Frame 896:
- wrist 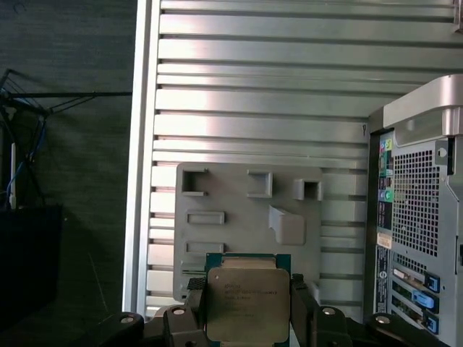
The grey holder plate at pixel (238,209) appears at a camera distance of 42.9 centimetres.
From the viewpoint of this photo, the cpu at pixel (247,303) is 14.8 centimetres away.
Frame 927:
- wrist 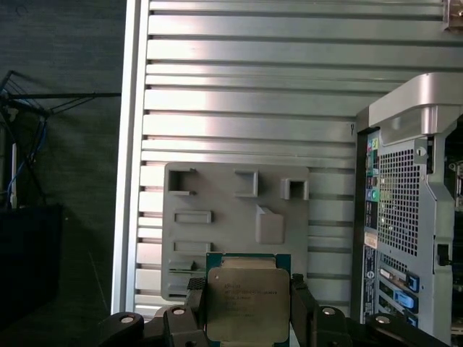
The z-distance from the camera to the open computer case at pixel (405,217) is 30.7 centimetres.
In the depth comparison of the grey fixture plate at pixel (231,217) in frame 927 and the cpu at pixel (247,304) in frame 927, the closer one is the cpu.
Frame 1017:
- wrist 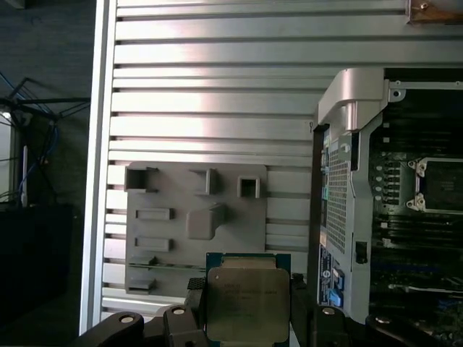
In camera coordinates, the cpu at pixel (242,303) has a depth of 14.7 centimetres.
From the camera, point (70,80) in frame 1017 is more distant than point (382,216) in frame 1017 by 101.8 centimetres.
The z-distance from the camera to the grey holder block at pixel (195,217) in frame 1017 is 29.9 centimetres.
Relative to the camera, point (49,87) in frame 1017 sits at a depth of 142.2 centimetres.
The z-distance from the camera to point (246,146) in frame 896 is 43.9 centimetres.
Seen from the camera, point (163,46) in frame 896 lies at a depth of 44.7 centimetres.
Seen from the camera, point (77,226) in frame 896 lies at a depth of 129.1 centimetres.
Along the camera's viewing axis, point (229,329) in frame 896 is 14.8 centimetres out.
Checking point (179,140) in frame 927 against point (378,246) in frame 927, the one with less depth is point (378,246) in frame 927.
